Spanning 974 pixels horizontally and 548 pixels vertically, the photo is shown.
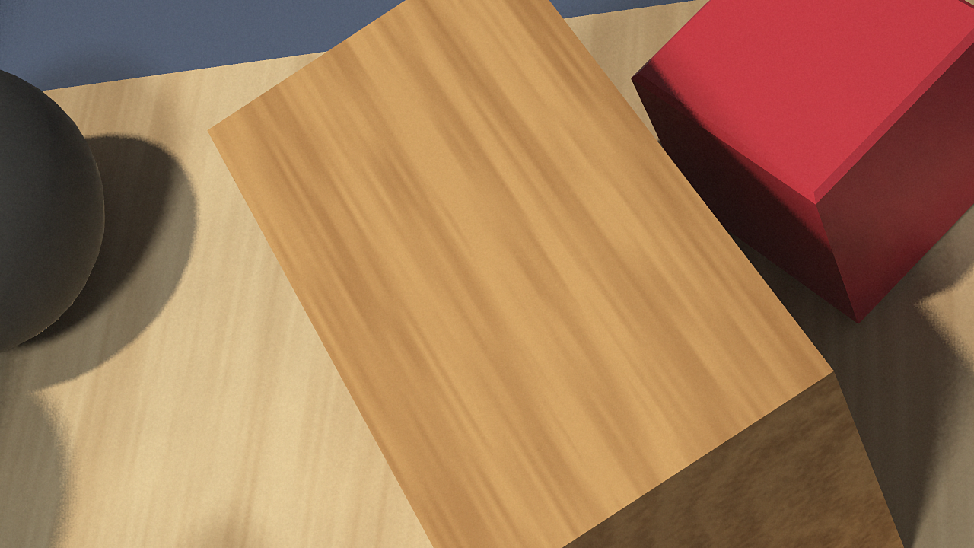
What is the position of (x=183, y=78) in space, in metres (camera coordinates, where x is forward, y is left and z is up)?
(0.419, 0.070, 0.045)

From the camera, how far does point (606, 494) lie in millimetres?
249

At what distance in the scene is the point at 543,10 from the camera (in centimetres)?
29.6

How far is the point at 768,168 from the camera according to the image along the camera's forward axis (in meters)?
0.300

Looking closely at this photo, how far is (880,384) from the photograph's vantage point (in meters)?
0.322

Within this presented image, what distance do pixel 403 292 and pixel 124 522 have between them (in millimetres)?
114

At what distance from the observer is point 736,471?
254 mm

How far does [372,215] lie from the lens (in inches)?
11.29

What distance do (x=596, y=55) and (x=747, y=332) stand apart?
13.9cm

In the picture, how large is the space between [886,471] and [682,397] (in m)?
0.077

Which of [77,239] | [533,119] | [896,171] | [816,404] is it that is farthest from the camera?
[77,239]

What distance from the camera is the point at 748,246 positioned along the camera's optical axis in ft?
1.134

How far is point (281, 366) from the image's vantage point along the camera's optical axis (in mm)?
369

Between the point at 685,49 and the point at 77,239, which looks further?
the point at 77,239

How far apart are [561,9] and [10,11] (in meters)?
0.148

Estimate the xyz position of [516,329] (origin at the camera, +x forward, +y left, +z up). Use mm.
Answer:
(267, -4, -8)

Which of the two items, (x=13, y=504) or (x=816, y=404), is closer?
(x=816, y=404)

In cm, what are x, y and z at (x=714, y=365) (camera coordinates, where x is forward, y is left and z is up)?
(25.3, -3.2, -1.3)

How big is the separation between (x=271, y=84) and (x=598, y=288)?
0.163 meters

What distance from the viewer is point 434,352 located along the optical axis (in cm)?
27.0

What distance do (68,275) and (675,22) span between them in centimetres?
13.6

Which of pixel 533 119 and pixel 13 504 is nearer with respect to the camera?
pixel 533 119

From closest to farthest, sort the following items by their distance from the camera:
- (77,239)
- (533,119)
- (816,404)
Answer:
1. (816,404)
2. (533,119)
3. (77,239)
